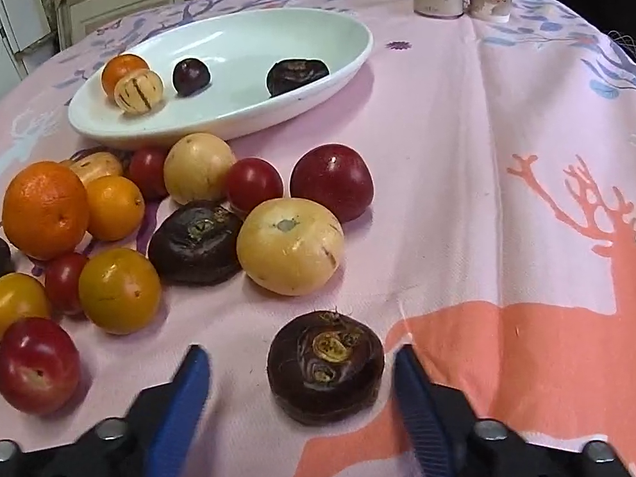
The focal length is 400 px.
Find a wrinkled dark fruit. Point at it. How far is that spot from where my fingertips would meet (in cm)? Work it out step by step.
Where the fingertips would meet: at (306, 361), depth ≈ 12.9 cm
Wrinkled dark fruit: at (324, 360), depth ≈ 12.4 cm
Ahead = object depth − fingertip depth = 12.4 − 12.9 = -0.5 cm
Right of the fingertips ≈ 0.6 cm
Down from the fingertips ≈ -0.2 cm
Distance = √(ahead² + right² + down²) = √((-0.5)² + 0.6² + (-0.2)²) = 0.8 cm
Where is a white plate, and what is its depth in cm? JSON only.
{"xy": [242, 45], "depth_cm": 36.0}
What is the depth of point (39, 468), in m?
0.063
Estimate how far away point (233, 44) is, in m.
0.362
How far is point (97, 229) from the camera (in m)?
0.193
